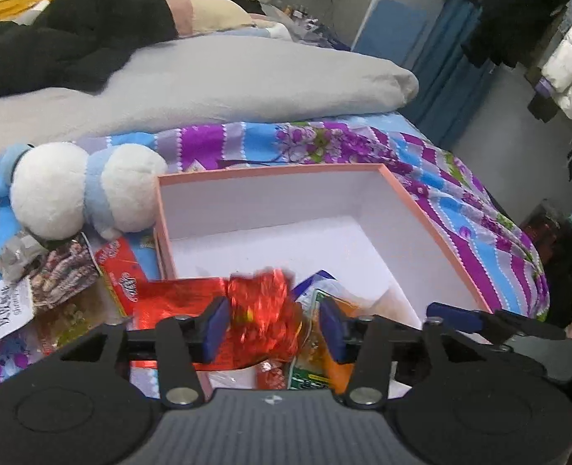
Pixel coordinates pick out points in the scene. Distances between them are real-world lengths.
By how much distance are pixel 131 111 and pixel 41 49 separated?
29.2 cm

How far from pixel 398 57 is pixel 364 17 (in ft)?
1.205

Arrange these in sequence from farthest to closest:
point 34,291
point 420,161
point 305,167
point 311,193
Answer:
point 420,161 → point 311,193 → point 305,167 → point 34,291

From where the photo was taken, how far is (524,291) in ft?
1.879

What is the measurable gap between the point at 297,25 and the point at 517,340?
139.3cm

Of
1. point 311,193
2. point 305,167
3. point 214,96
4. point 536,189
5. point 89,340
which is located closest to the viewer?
point 89,340

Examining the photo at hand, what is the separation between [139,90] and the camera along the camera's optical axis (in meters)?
0.515

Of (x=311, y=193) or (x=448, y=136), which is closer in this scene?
(x=311, y=193)

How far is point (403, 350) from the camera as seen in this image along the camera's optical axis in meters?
0.091

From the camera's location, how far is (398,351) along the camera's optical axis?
0.091 m

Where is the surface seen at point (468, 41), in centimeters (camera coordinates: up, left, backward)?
(89.6, -87.2, -107.3)

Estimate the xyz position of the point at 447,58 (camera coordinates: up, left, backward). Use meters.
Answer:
(1.305, -1.235, -1.851)

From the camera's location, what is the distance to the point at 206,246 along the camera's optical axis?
41.2 centimetres

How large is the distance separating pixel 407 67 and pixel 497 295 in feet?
7.116

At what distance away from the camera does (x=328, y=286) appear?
350 mm

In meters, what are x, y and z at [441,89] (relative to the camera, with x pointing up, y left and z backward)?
(1.092, -1.204, -1.997)

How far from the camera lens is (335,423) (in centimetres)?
5.2

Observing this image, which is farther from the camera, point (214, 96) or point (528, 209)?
point (528, 209)

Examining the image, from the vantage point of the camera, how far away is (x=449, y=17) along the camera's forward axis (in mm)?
1641

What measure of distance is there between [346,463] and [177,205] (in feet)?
1.154

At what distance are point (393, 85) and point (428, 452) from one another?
3.546 feet

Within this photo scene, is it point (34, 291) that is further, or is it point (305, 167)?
point (305, 167)

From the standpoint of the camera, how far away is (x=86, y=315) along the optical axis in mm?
292
